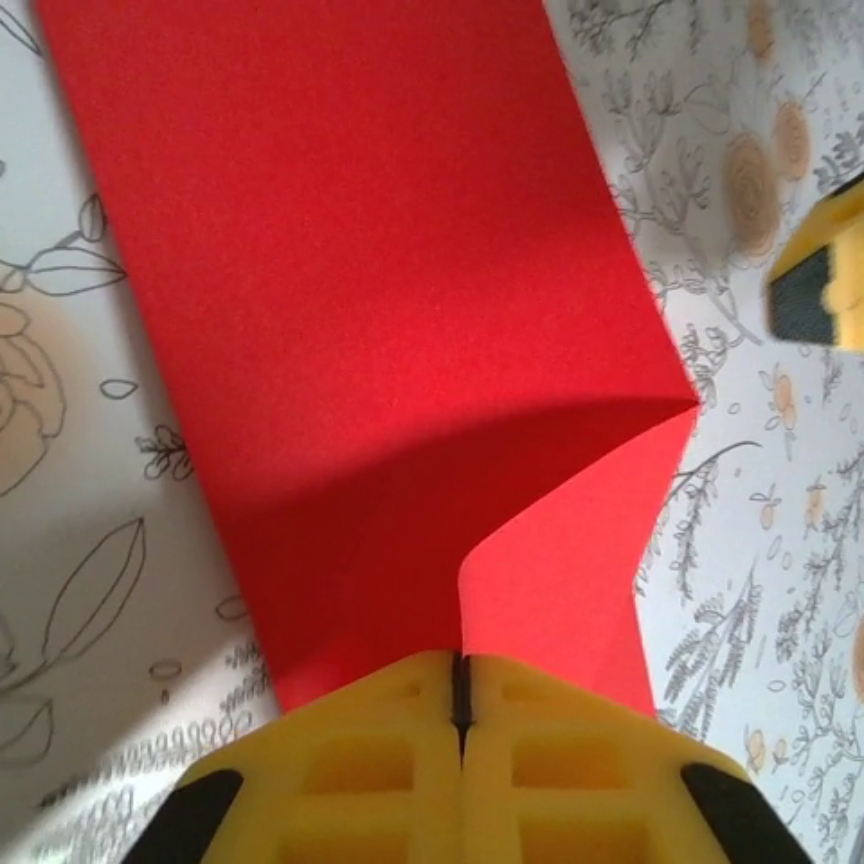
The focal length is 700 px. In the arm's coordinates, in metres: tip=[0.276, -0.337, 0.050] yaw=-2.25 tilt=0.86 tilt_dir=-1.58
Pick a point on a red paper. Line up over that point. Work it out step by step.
Red paper: pixel (434, 400)
Where the gripper would land: (351, 653)
Gap right in the image ≈ 0.017 m
Gap up in the image ≈ 0.042 m
Image right, in the arm's axes = (cos(yaw), sin(yaw)) = (cos(-2.25), sin(-2.25)) = (-0.628, -0.778)
Image up, in the arm's axes = (-sin(yaw), cos(yaw)) = (0.778, -0.628)
Move = gap right · image right + gap up · image up = 0.017 · (-0.628, -0.778) + 0.042 · (0.778, -0.628) = (0.022, -0.040) m
Goal = tip + move = (0.276, -0.337) + (0.022, -0.040) = (0.298, -0.377) m
Distance to move = √(0.022² + (-0.040)²) = 0.046 m
Lined up already (within 0.02 m)? 0.046 ≥ 0.02, so no
